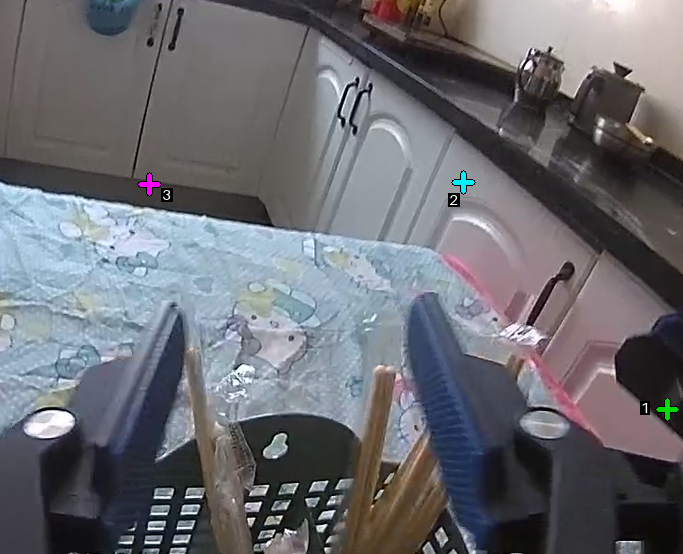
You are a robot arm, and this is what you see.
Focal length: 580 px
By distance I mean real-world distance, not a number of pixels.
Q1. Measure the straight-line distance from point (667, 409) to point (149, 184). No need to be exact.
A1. 1.76 m

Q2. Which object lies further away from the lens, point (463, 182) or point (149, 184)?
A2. point (149, 184)

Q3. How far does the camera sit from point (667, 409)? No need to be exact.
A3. 0.15 m

